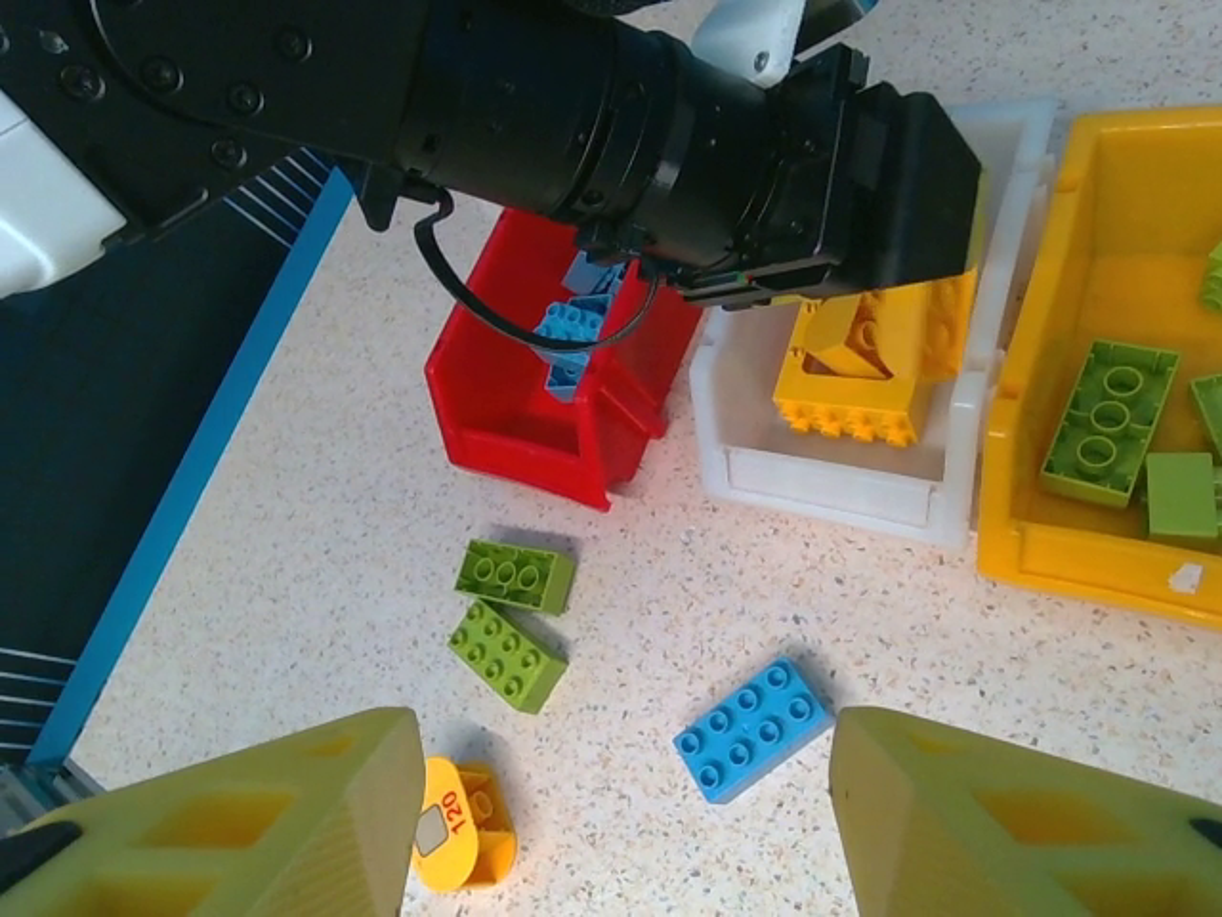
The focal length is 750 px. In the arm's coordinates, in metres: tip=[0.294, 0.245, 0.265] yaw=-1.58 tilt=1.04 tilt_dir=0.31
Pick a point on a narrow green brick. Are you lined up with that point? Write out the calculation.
Narrow green brick: pixel (1117, 400)
Going straight down, the gripper lands at: (929, 826)
Offset right in the picture: about 0.105 m
Offset up in the picture: about 0.148 m
Picture right, in the arm's axes = (cos(yaw), sin(yaw)) = (cos(-1.58), sin(-1.58)) = (-0.009, -1.000)
Picture up, in the arm's axes = (-sin(yaw), cos(yaw)) = (1.000, -0.009)
Move = offset right * picture right + offset up * picture up = 0.105 * (-0.009, -1.000) + 0.148 * (1.000, -0.009) = (0.147, -0.106) m
Goal = tip + move = (0.294, 0.245) + (0.147, -0.106) = (0.441, 0.139) m
Distance to move = sqrt(0.147^2 + (-0.106)^2) = 0.181 m
Lined up (within 0.02 m)? 0.181 >= 0.02, so no
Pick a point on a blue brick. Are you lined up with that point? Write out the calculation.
Blue brick: pixel (774, 715)
Going straight down, the gripper lands at: (929, 826)
Offset right in the picture: about -0.051 m
Offset up in the picture: about 0.045 m
Picture right, in the arm's axes = (cos(yaw), sin(yaw)) = (cos(-1.58), sin(-1.58)) = (-0.009, -1.000)
Picture up, in the arm's axes = (-sin(yaw), cos(yaw)) = (1.000, -0.009)
Move = offset right * picture right + offset up * picture up = -0.051 * (-0.009, -1.000) + 0.045 * (1.000, -0.009) = (0.045, 0.051) m
Goal = tip + move = (0.294, 0.245) + (0.045, 0.051) = (0.339, 0.296) m
Distance to move = sqrt(0.045^2 + 0.051^2) = 0.068 m
Lined up (within 0.02 m)? 0.068 >= 0.02, so no
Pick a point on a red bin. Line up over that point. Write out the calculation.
Red bin: pixel (485, 400)
Going straight down, the gripper lands at: (929, 826)
Offset right in the picture: about -0.203 m
Offset up in the picture: about 0.239 m
Picture right, in the arm's axes = (cos(yaw), sin(yaw)) = (cos(-1.58), sin(-1.58)) = (-0.009, -1.000)
Picture up, in the arm's axes = (-sin(yaw), cos(yaw)) = (1.000, -0.009)
Move = offset right * picture right + offset up * picture up = -0.203 * (-0.009, -1.000) + 0.239 * (1.000, -0.009) = (0.241, 0.201) m
Goal = tip + move = (0.294, 0.245) + (0.241, 0.201) = (0.535, 0.446) m
Distance to move = sqrt(0.241^2 + 0.201^2) = 0.314 m
Lined up before the move (within 0.02 m)? 0.314 >= 0.02, so no
